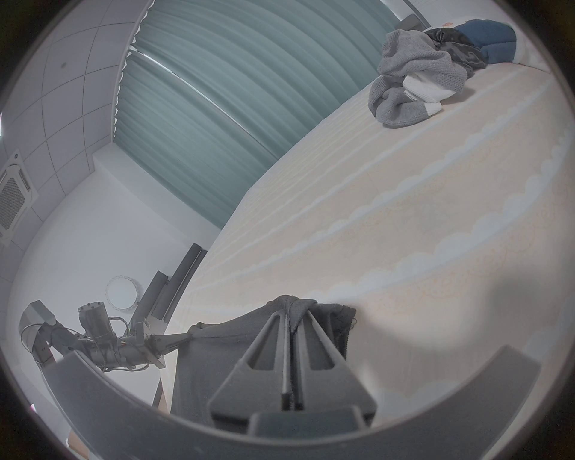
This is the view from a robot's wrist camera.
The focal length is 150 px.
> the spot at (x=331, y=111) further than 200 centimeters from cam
no
